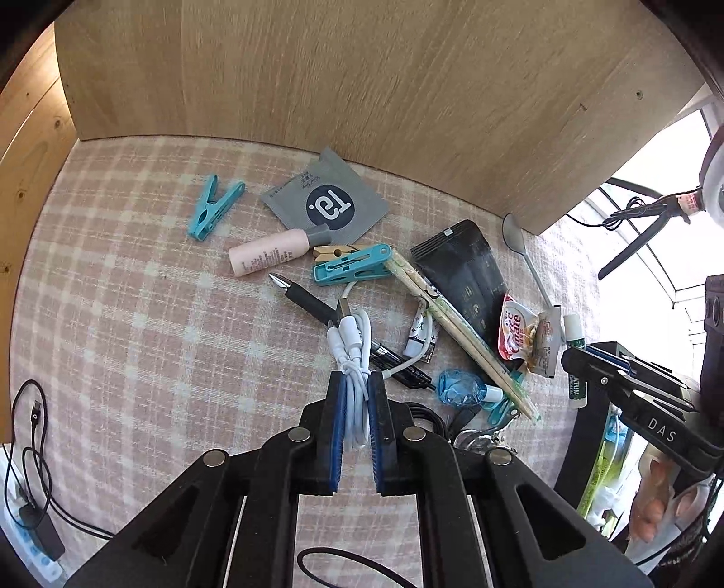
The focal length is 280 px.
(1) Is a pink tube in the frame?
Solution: yes
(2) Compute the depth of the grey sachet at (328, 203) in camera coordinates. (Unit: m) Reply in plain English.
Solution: 0.219m.
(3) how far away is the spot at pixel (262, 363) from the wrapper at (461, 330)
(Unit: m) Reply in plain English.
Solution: Around 0.150m.
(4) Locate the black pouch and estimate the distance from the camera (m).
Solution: (470, 275), 0.224m
